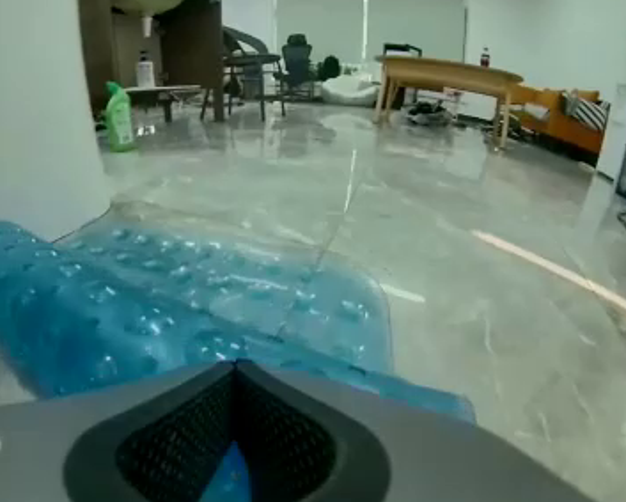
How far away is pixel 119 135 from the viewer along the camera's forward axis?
26.55 inches

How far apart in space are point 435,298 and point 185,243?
11.00 inches

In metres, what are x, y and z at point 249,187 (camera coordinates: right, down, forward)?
(-0.118, -0.123, 0.496)

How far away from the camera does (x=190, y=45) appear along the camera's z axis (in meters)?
1.17

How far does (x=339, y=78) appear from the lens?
4033mm

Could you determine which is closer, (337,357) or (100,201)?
(337,357)

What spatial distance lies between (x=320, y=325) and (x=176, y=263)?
0.525ft

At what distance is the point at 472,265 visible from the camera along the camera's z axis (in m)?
0.34

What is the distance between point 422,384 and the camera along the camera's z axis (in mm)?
188

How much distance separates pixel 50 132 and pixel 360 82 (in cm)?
464.1

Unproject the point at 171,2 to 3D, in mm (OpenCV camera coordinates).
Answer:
(-580, -1180, 856)

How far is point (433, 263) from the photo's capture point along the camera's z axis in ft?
1.08

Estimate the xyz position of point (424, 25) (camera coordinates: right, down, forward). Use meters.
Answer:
(1.988, -3.450, 3.565)

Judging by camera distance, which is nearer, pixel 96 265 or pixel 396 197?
pixel 96 265

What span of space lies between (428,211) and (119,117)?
2.928 feet

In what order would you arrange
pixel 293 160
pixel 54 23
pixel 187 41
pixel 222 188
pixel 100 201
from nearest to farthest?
pixel 54 23, pixel 100 201, pixel 222 188, pixel 293 160, pixel 187 41

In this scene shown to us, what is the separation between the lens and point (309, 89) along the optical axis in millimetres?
4138

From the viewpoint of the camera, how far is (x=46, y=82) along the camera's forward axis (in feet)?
0.63

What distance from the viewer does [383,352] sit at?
0.20 m

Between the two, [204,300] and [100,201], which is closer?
[204,300]

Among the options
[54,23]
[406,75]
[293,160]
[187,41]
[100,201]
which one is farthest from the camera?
[406,75]

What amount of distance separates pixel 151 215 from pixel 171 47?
1.52 meters

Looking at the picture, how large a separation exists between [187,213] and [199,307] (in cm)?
21.0
